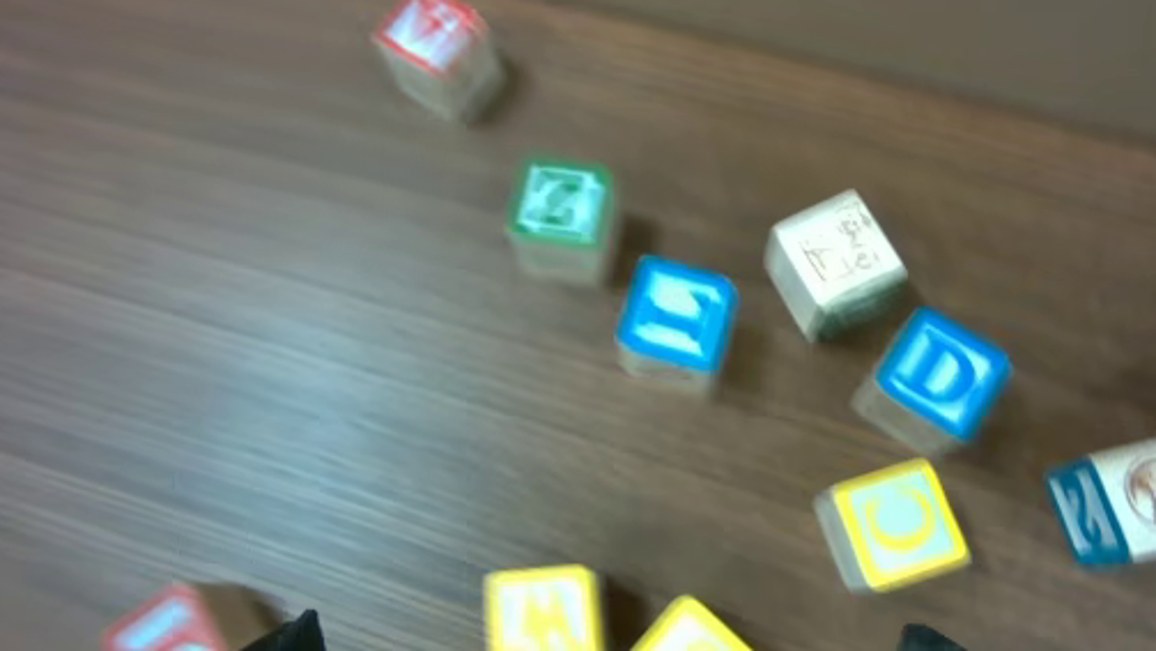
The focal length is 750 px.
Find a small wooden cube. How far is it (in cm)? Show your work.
Pixel: (545, 617)
Edge pixels: (489, 626), (601, 621)
Span in pixels = √((601 - 489)² + (626 - 621)²) = 112 px
True span ≈ 3.2 cm
Depth = focal length · true span / span in pixels = 750 · 3.2 / 112 = 21.4 cm
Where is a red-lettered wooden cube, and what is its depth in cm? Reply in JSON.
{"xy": [433, 40], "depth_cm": 27.2}
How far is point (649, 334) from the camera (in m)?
0.228
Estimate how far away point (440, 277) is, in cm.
27.4
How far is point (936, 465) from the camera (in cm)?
24.0
